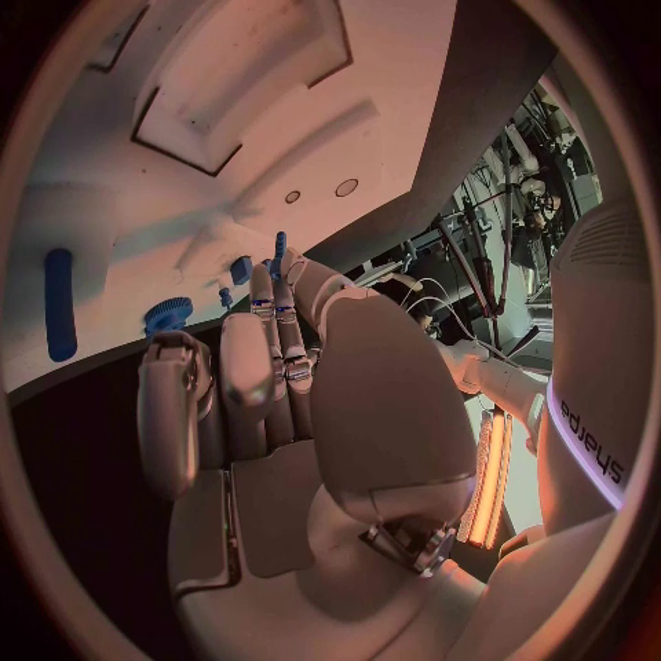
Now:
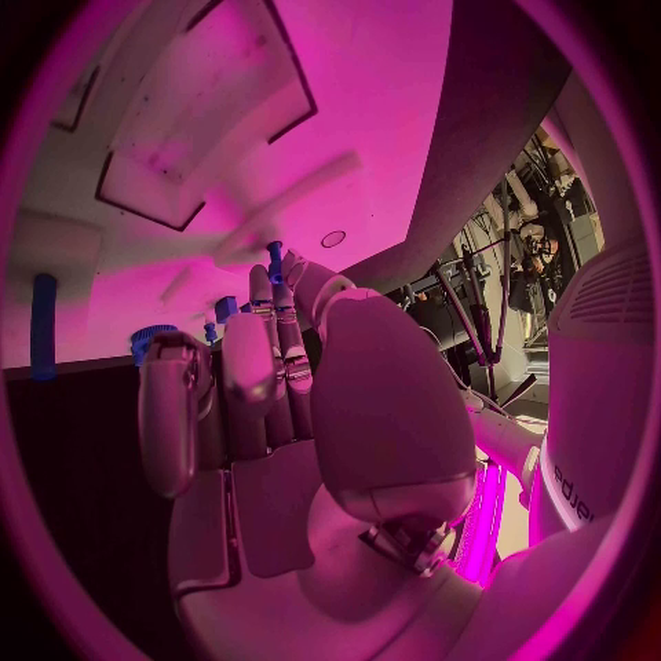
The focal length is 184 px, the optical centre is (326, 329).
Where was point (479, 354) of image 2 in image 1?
[484, 306]
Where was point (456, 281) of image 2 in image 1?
[458, 235]
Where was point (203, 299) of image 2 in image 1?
[218, 262]
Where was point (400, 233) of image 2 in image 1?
[405, 183]
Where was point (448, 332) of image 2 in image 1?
[452, 285]
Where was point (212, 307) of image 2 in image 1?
[228, 270]
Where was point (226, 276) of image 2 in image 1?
[243, 233]
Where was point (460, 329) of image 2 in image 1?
[464, 283]
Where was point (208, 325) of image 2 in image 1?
[223, 290]
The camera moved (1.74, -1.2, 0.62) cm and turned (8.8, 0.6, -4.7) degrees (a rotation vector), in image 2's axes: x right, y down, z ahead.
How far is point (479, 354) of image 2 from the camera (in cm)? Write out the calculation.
Same point in image 1: (484, 306)
Lens distortion: too large to triangulate
Depth by eye ~ 54.2 cm
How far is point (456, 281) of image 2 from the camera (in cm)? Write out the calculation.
Same point in image 1: (458, 235)
Lens distortion: too large to triangulate
Depth by eye ~ 133.9 cm
